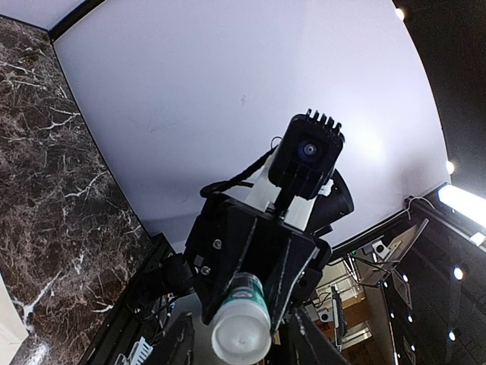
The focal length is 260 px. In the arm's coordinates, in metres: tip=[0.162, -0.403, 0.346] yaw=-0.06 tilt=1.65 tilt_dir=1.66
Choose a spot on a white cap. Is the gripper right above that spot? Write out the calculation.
White cap: pixel (240, 338)
Where the gripper would land: (242, 321)
Offset right in the picture: about -0.005 m
Offset up in the picture: about -0.013 m
Picture right, in the arm's axes = (cos(yaw), sin(yaw)) = (cos(-0.06), sin(-0.06)) = (0.998, -0.060)
Picture up, in the arm's axes = (-sin(yaw), cos(yaw)) = (0.060, 0.998)
Move = offset right * picture right + offset up * picture up = -0.005 * (0.998, -0.060) + (-0.013) * (0.060, 0.998) = (-0.006, -0.013) m
Goal = tip + move = (0.162, -0.403) + (-0.006, -0.013) = (0.156, -0.416) m
Distance to move = sqrt((-0.006)^2 + (-0.013)^2) = 0.014 m
Lined up (within 0.02 m)? 0.014 < 0.02, so yes
